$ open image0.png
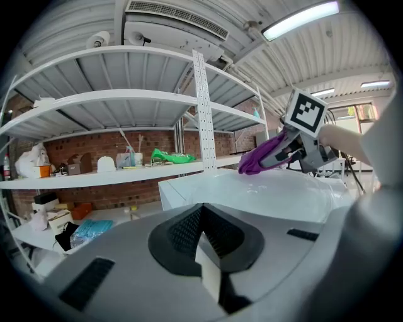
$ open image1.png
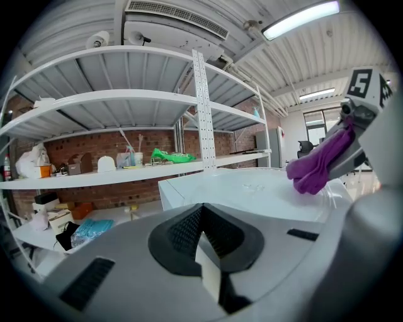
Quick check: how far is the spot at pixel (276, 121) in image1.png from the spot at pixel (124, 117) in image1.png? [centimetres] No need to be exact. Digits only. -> 492
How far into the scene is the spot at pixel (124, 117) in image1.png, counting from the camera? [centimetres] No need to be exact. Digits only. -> 63
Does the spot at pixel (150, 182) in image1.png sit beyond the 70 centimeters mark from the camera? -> yes
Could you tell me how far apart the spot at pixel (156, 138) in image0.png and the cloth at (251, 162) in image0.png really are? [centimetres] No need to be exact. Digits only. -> 107
